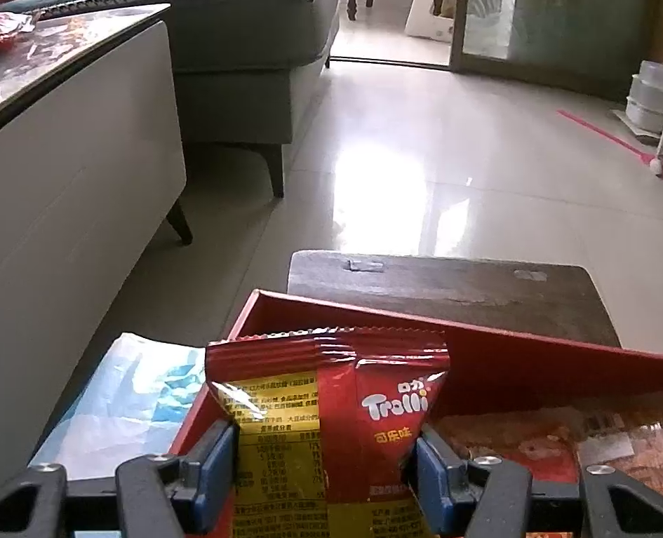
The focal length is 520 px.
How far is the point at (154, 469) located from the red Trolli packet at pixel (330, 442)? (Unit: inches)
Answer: 2.0
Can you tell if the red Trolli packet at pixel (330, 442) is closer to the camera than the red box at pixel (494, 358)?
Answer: yes
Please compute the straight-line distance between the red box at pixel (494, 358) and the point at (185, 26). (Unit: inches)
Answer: 27.6
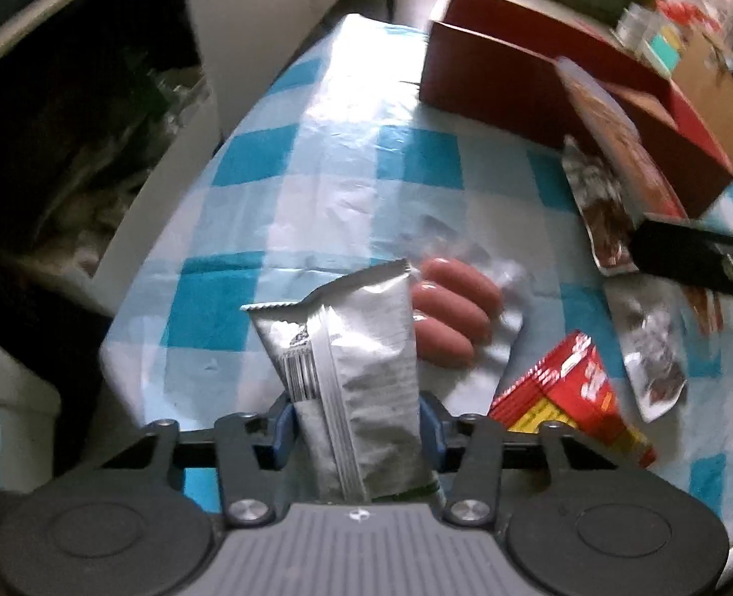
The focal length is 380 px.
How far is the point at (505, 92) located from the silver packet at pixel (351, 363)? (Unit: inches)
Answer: 8.7
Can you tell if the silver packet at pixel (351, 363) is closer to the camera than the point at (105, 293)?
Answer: yes
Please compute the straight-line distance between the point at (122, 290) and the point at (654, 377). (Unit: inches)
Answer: 15.5
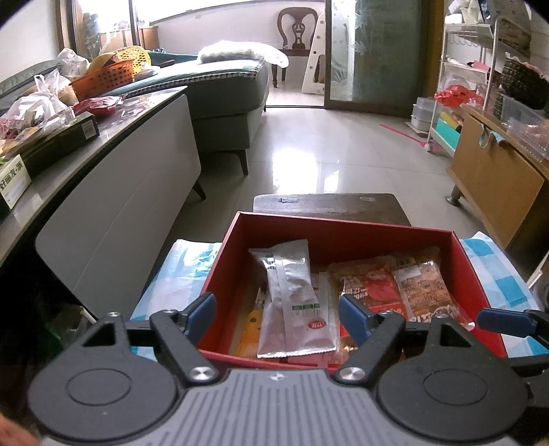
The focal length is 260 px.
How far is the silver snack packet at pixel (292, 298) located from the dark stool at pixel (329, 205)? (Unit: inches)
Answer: 9.4
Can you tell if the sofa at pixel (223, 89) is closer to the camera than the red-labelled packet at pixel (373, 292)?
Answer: no
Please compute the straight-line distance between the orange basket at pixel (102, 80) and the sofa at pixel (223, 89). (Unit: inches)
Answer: 22.5
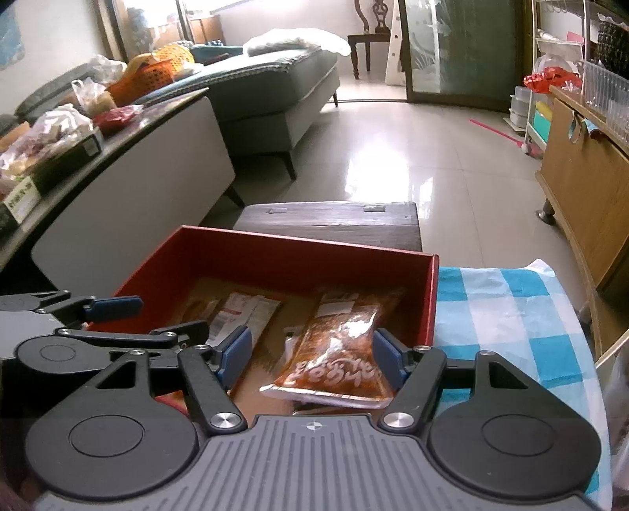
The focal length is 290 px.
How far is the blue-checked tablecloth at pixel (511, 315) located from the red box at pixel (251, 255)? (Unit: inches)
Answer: 10.8
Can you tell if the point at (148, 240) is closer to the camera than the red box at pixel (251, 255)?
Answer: no
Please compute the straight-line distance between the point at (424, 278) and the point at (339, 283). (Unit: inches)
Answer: 3.1
